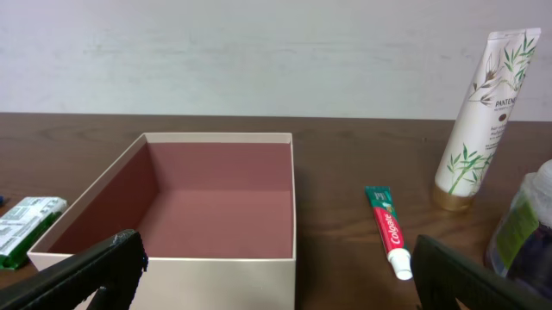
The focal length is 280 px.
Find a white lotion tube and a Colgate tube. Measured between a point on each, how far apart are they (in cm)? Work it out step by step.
White lotion tube: at (479, 113), depth ≈ 28.9 cm
Colgate tube: at (387, 232), depth ≈ 30.2 cm
Difference in the image plane ≈ 15.6 cm
Depth difference = 30.2 − 28.9 = 1.3 cm
Distance = √(difference in the image plane² + depth difference²) = √(15.6² + 1.3²) = 15.7 cm
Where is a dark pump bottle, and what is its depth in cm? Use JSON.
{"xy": [522, 227], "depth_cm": 23.2}
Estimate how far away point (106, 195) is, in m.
0.280
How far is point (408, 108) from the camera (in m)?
0.578
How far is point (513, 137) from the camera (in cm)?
52.8
